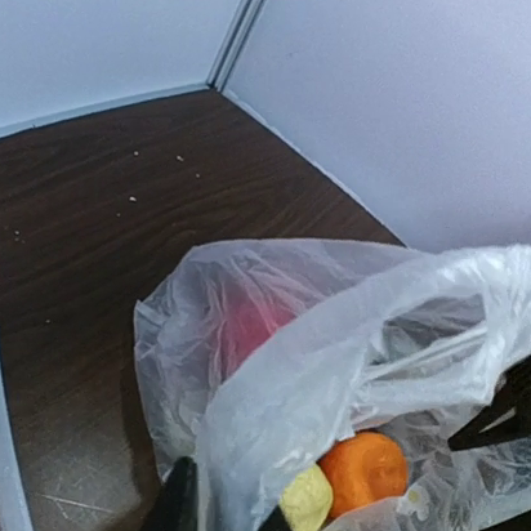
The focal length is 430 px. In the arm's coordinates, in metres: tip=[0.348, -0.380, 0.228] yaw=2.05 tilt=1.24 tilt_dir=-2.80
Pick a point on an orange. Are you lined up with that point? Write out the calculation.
Orange: pixel (364, 467)
Where the gripper would land, going straight down: (217, 476)
Error right in the image ≈ 0.182 m
Error up in the image ≈ 0.062 m
Image right, in the arm's axes = (cos(yaw), sin(yaw)) = (cos(2.05), sin(2.05)) = (-0.461, 0.887)
Image up, in the arm's axes = (-sin(yaw), cos(yaw)) = (-0.887, -0.461)
Move = error right · image right + error up · image up = 0.182 · (-0.461, 0.887) + 0.062 · (-0.887, -0.461) = (-0.139, 0.133) m
Target = tip + move = (0.348, -0.380) + (-0.139, 0.133) = (0.209, -0.247) m
Distance to move = √((-0.139)² + 0.133²) = 0.192 m
Lined up (within 0.02 m)? 0.192 ≥ 0.02, so no
